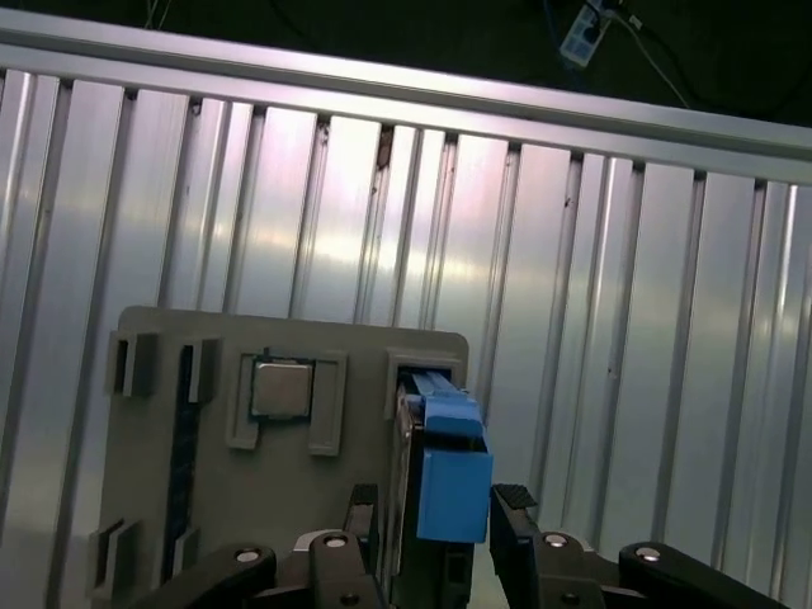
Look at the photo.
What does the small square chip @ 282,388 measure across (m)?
About 0.033 meters.
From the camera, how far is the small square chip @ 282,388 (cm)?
About 28.6 centimeters.
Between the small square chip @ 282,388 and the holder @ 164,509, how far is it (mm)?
About 88 millimeters.
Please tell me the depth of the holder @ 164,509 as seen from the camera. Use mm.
About 266 millimeters.
